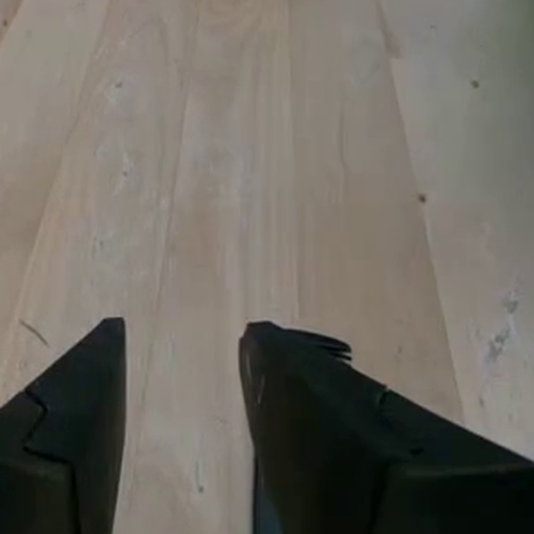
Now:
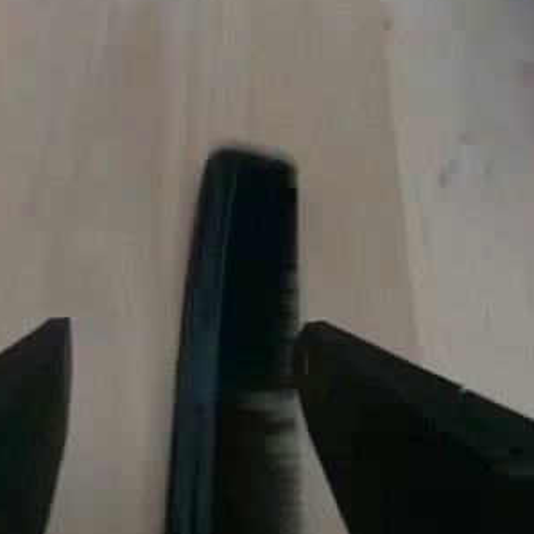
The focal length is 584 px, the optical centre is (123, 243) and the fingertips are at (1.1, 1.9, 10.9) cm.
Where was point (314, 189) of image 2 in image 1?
[367, 364]
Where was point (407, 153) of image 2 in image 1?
[455, 324]
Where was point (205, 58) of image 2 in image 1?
[256, 238]
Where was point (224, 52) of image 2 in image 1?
[274, 232]
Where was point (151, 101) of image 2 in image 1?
[210, 282]
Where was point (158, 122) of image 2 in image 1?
[218, 302]
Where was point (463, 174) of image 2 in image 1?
[512, 344]
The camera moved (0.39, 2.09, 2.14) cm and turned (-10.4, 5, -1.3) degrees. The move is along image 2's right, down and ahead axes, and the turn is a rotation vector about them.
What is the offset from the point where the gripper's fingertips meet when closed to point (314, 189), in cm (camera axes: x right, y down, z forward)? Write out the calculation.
Same point in image 1: (367, 364)
Lens distortion: small
With the camera's turn undone = (367, 364) rotated by (10.4, -5, 1.3) degrees = (303, 259)
Shift in y = 259 - 189 = 70 px
Pixels from centre = 259 - 243 = 16 px
Depth = (focal length * move down - pixels from centre * move ahead) / shift = (584 * 2.09 - 16 * 2.14) / 70 = (1220.56 - 34.24) / 70 = 1186.32 / 70 = 16.9 cm
Right of the camera = (x - centre x) * depth / focal length = (314 - 123) * 16.9 / 584 = 5.5 cm
Down from the camera = (y - centre y) * depth / focal length = (189 - 243) * 16.9 / 584 = -1.6 cm
From the fingertips = (right, down, depth) - fingertips = (5.5, -1.6, 16.9) - (1.1, 1.9, 10.9) = (4.4, -3.5, 6.0) cm
Between the fingers? no
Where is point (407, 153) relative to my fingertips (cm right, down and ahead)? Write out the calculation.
Same point in image 1: (455, 324)
Lens distortion: small
With the camera's turn undone = (455, 324) rotated by (10.4, -5, 1.3) degrees = (387, 223)
Shift in y = 223 - 153 = 70 px
Pixels from centre = 223 - 243 = -20 px
Depth = (focal length * move down - pixels from centre * move ahead) / shift = (584 * 2.09 - (-20) * 2.14) / 70 = (1220.56 - (-42.8)) / 70 = 1263.36 / 70 = 18.0 cm
Right of the camera = (x - centre x) * depth / focal length = (407 - 123) * 18.0 / 584 = 8.8 cm
Down from the camera = (y - centre y) * depth / focal length = (153 - 243) * 18.0 / 584 = -2.8 cm
From the fingertips = (right, down, depth) - fingertips = (8.8, -2.8, 18.0) - (1.1, 1.9, 10.9) = (7.7, -4.7, 7.1) cm
Between the fingers? no
